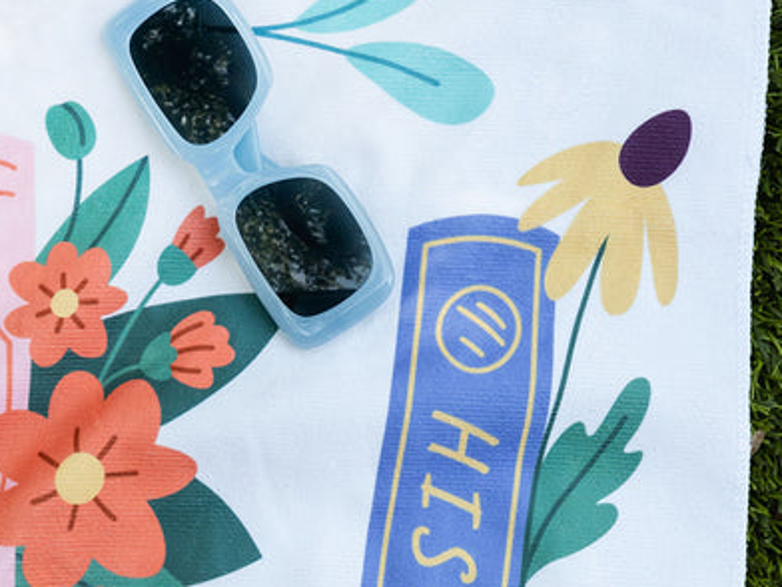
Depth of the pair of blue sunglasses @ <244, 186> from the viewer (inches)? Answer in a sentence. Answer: The pair of blue sunglasses @ <244, 186> appears at a camera distance of 23.8 in.
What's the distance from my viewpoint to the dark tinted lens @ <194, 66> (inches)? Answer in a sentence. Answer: The range from the camera to the dark tinted lens @ <194, 66> is 23.9 in.
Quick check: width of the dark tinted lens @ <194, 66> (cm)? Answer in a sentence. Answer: The estimated width of the dark tinted lens @ <194, 66> is 5.2 cm.
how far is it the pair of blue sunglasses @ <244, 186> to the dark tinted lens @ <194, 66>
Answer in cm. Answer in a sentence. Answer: The pair of blue sunglasses @ <244, 186> and the dark tinted lens @ <194, 66> sit about 4.8 cm from each other.
